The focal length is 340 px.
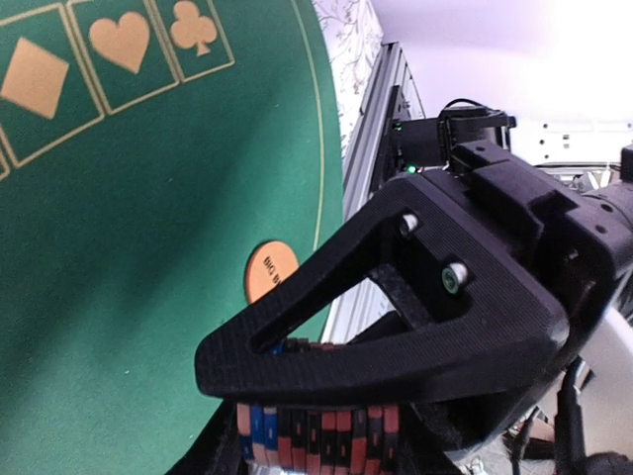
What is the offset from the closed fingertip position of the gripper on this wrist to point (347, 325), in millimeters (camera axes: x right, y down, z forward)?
(31, 32, 206)

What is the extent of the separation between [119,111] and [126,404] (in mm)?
124

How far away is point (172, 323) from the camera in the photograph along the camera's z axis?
143 mm

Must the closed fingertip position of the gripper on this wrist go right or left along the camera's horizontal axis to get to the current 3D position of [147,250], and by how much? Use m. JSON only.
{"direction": "left", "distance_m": 0.072}

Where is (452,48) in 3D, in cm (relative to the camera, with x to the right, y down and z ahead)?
(23.4, -31.0, 47.9)

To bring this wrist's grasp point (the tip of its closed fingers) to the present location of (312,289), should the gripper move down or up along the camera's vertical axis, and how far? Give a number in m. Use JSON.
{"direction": "up", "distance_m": 0.038}

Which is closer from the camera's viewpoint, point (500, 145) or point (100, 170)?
point (100, 170)

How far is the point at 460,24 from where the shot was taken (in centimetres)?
43.2

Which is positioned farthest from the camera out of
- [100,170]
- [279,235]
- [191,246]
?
[279,235]

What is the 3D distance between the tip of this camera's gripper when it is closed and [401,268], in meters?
0.05

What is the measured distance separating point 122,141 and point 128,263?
51mm

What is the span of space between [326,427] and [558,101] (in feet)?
2.27

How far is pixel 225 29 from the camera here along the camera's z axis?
0.17m

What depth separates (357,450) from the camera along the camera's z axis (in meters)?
0.06

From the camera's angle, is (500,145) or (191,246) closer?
(191,246)

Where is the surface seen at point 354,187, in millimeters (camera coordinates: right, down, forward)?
(39, -44, 324)

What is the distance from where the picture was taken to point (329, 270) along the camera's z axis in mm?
83

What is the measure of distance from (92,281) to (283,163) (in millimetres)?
142

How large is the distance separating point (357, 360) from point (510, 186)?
54 mm

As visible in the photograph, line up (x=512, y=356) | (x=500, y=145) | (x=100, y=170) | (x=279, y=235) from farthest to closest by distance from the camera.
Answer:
(x=500, y=145)
(x=279, y=235)
(x=100, y=170)
(x=512, y=356)

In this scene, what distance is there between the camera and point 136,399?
0.12 m

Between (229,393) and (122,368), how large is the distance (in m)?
0.09

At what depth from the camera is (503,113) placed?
30.5 cm

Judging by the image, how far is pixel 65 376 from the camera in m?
0.10

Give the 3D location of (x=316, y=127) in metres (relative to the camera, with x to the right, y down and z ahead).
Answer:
(0.002, -0.082, 0.255)

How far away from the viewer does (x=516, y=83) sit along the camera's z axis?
494 mm

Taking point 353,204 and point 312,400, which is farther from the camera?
point 353,204
